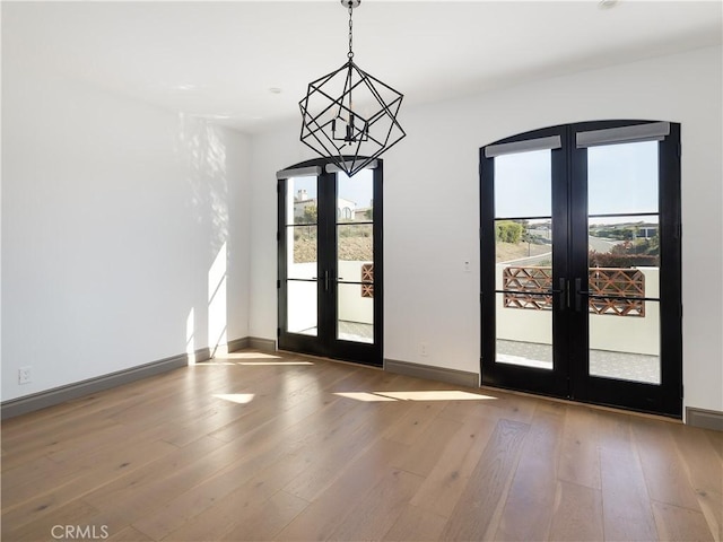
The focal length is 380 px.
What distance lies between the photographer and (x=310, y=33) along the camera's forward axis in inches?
108

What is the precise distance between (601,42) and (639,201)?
128 centimetres

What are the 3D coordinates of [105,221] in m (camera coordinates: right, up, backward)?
(-2.49, 0.48, -3.72)

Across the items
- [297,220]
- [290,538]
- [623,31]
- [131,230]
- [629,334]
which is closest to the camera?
[290,538]

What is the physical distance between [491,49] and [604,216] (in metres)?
1.68

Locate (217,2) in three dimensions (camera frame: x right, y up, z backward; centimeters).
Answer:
(-92, 171, -243)

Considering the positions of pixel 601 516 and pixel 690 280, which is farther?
pixel 690 280

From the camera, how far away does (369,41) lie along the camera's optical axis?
113 inches

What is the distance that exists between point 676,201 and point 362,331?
3213 mm

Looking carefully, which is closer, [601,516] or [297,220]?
[601,516]

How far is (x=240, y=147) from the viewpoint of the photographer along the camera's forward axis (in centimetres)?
516

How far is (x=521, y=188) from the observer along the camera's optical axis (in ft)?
12.0

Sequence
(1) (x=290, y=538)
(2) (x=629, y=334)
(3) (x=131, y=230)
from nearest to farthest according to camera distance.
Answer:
(1) (x=290, y=538)
(2) (x=629, y=334)
(3) (x=131, y=230)

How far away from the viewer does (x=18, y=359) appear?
3.16m

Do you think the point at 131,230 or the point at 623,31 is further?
the point at 131,230

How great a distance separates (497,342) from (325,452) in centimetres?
205

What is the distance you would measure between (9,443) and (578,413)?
4.36 m

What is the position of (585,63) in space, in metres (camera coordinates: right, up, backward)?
(1.88, 1.74, -3.21)

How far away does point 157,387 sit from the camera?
3814mm

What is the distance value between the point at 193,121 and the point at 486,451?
179 inches

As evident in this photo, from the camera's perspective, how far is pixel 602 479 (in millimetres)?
2285

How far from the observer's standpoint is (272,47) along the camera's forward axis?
296 cm

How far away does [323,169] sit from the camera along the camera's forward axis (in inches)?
188
